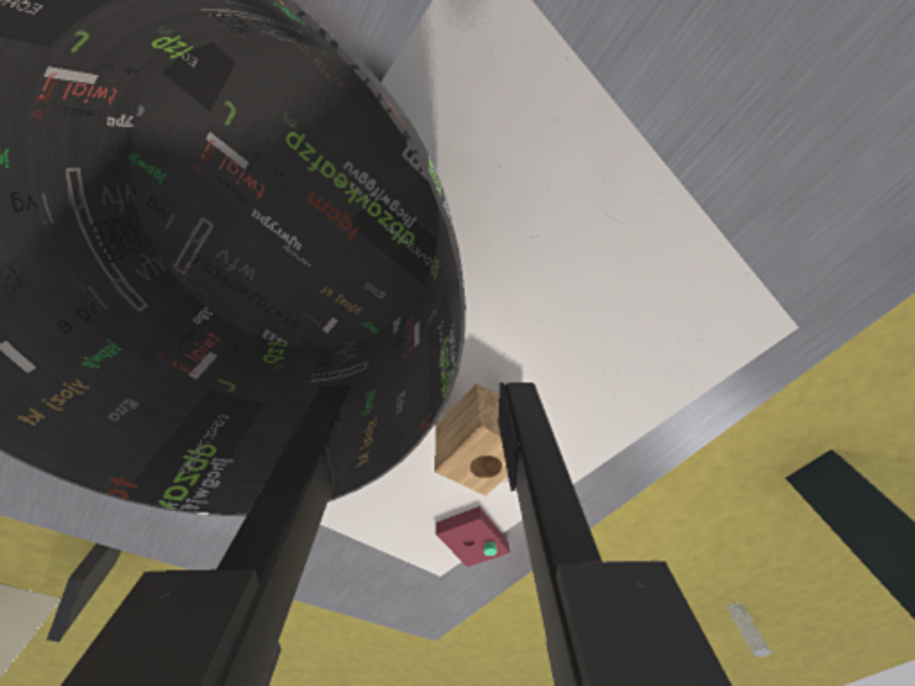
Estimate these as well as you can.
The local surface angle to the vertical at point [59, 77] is 5°.
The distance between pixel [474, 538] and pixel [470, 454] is 16.9 centimeters.
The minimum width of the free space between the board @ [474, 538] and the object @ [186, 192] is 22.4 centimeters.
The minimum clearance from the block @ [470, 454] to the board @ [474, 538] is 8.2 centimeters.
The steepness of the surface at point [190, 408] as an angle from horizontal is 86°.
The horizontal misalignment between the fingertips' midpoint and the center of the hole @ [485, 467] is 14.0 centimeters.
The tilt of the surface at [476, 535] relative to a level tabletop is 3°.
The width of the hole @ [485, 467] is 2.6 centimeters.
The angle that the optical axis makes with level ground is 59°.
